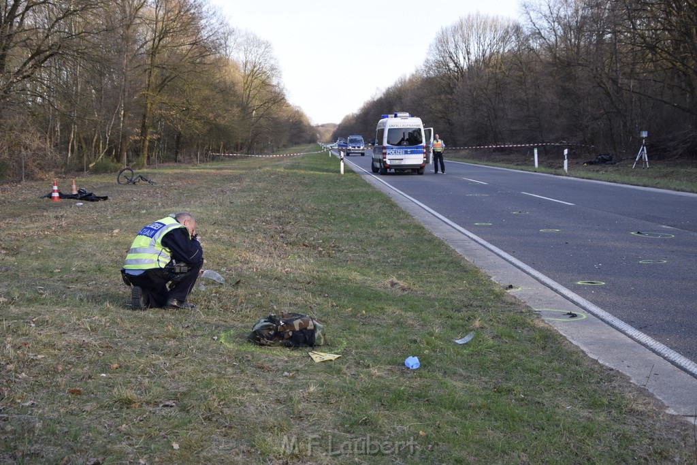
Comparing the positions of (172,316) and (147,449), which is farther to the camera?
(172,316)

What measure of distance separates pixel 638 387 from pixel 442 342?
1.63 meters

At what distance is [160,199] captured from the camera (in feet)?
62.3

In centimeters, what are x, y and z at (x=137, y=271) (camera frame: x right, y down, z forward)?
(-207, 38, 609)

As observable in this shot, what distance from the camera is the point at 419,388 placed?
14.4 feet

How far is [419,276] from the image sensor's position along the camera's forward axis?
26.5ft

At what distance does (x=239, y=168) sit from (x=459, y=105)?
3153 cm

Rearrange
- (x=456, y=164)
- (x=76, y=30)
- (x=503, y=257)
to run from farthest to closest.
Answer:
1. (x=456, y=164)
2. (x=76, y=30)
3. (x=503, y=257)

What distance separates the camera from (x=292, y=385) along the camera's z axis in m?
4.43

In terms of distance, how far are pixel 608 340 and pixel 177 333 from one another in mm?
3800

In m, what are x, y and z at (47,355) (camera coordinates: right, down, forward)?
(-2.32, 0.94, 4.76)

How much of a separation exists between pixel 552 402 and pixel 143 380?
9.26ft

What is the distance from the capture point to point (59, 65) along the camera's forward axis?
2612 cm

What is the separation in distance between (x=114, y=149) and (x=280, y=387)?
3748cm

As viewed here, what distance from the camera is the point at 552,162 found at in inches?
1575

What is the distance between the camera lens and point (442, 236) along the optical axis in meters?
11.4

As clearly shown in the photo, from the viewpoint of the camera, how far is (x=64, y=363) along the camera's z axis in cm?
461

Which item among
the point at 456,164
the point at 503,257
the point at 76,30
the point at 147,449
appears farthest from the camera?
the point at 456,164

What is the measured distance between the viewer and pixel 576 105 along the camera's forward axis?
41.6m

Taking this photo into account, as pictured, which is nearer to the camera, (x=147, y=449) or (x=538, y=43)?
(x=147, y=449)

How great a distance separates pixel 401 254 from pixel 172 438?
6.30 metres

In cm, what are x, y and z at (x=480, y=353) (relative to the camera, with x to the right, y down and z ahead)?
(110, 101, 516)

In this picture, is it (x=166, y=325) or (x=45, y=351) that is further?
(x=166, y=325)
